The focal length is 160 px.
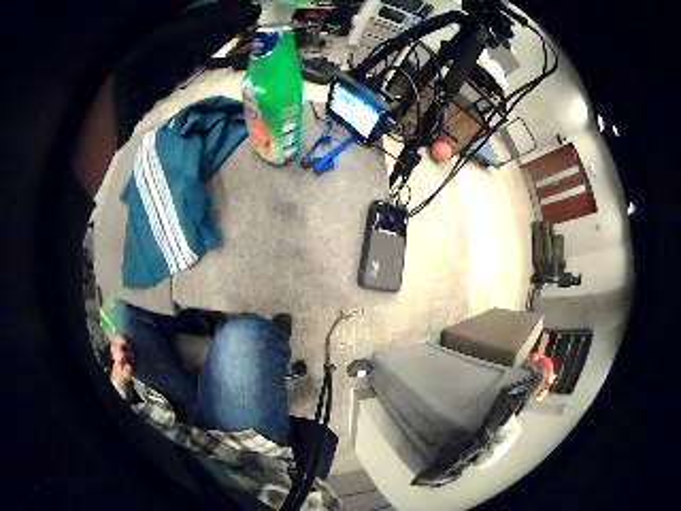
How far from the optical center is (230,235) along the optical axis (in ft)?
0.689

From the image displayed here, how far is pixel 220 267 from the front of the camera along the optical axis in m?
0.198

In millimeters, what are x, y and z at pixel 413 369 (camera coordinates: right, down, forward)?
(320, 578, 594)

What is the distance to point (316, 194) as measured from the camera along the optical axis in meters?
0.258

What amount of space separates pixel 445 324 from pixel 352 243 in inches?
48.00

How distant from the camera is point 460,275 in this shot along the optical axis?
3.642ft

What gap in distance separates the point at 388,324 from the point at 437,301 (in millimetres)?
418

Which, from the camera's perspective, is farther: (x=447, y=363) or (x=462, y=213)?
(x=462, y=213)

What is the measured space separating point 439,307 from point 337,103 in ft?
4.182

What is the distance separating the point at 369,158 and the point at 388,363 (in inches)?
34.76

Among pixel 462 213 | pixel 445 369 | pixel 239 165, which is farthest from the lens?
pixel 462 213

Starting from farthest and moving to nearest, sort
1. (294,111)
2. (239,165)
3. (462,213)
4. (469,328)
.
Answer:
(462,213), (469,328), (239,165), (294,111)

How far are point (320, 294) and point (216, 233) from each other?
18.2 centimetres

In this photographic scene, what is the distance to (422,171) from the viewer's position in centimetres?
122.0

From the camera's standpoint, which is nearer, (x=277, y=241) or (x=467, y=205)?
(x=277, y=241)

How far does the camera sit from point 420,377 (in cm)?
51.3

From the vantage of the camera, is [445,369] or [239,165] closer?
[239,165]

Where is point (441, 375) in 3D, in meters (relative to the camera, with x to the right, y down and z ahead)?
(0.414, 0.560, 0.496)

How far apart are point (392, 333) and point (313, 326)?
499mm

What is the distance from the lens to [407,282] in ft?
3.280

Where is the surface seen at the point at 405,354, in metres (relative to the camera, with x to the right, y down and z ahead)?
(0.339, 0.615, 0.767)

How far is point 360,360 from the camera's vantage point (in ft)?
2.618

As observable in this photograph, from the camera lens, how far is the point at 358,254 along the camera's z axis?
0.856ft
